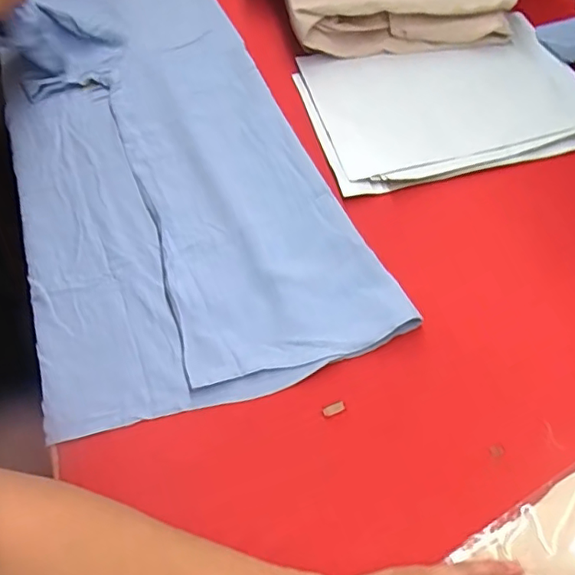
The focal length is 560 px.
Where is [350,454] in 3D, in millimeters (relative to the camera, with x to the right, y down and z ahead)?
(47, 126, 419)

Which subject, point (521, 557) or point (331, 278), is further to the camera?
point (331, 278)

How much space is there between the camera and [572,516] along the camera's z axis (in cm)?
36.6

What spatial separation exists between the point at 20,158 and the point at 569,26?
2.087 ft

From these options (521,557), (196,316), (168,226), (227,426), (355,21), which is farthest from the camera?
(355,21)

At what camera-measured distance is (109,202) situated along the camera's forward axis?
56.4 cm

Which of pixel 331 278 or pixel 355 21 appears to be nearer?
pixel 331 278

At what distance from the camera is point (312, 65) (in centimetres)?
65.4

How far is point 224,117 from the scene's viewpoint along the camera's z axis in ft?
2.05

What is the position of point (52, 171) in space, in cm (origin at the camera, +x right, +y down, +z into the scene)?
(-24.9, -12.2, 59.4)

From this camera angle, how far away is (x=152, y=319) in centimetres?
49.4

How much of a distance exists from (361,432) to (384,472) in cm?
3.4

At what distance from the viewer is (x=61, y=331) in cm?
48.6

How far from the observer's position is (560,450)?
0.41 metres

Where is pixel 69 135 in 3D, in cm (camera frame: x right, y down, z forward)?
(-24.0, -16.6, 61.9)

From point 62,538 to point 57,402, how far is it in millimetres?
190

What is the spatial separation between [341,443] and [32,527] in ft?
0.74

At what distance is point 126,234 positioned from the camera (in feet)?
1.77

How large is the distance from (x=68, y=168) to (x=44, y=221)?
7.3 centimetres

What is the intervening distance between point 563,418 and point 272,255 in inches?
10.69

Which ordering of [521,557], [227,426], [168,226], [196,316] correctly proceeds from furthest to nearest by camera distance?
[168,226], [196,316], [227,426], [521,557]

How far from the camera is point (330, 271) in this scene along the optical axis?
502 mm

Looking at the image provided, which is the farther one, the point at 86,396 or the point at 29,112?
the point at 29,112
